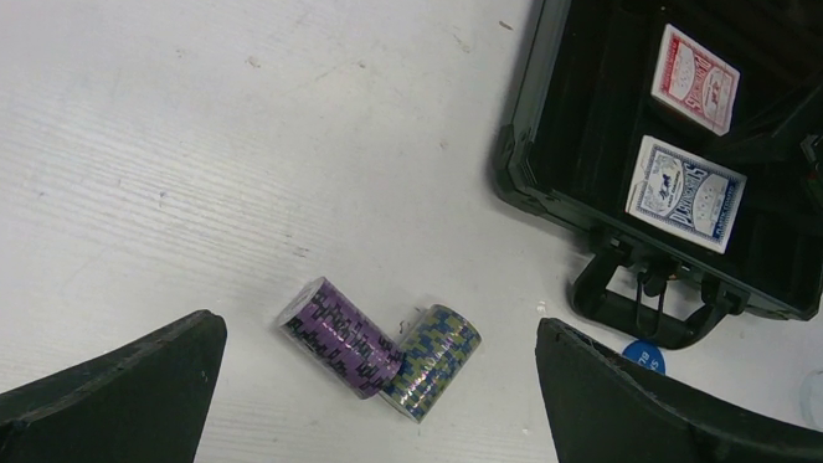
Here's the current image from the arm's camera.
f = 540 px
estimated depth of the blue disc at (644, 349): 44 cm
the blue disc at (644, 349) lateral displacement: right 21 cm
